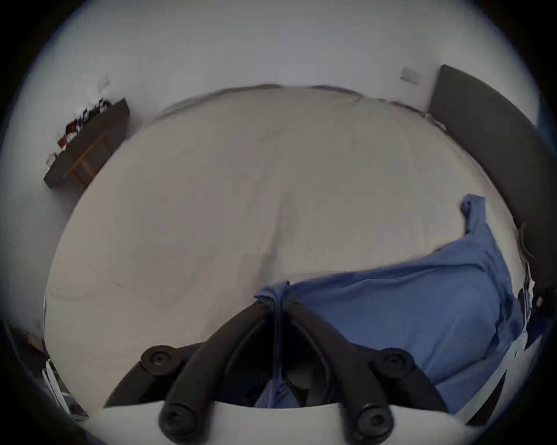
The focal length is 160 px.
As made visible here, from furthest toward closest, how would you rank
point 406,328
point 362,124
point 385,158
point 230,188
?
point 362,124 > point 385,158 > point 230,188 > point 406,328

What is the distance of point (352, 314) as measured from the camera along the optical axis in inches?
5.87

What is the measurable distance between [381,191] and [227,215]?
0.901 feet

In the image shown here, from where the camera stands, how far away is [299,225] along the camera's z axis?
23.0 centimetres

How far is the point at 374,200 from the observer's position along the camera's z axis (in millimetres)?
252

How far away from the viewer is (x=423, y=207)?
0.796 feet

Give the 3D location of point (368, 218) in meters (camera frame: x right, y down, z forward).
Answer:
(0.140, -0.007, 0.233)

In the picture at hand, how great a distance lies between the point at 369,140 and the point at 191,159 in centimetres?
46.3

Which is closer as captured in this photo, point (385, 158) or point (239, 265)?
point (239, 265)

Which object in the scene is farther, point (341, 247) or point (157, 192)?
point (157, 192)

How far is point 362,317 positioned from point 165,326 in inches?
9.49

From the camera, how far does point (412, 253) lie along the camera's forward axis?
0.640 ft

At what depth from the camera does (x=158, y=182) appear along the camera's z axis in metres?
0.31

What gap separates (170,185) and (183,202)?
0.08 meters

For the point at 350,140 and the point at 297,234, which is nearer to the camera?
the point at 297,234

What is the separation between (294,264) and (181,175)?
0.30 meters

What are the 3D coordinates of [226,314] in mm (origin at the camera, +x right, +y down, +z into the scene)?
(-61, 107, 168)

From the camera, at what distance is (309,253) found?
0.21 metres

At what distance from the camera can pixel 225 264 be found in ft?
0.66

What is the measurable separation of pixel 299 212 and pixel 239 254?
0.10 metres

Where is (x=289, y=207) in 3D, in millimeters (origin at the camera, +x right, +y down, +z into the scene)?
(17, -24, 248)

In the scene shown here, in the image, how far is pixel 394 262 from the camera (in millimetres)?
191

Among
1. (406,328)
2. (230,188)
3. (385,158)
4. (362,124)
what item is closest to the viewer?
(406,328)
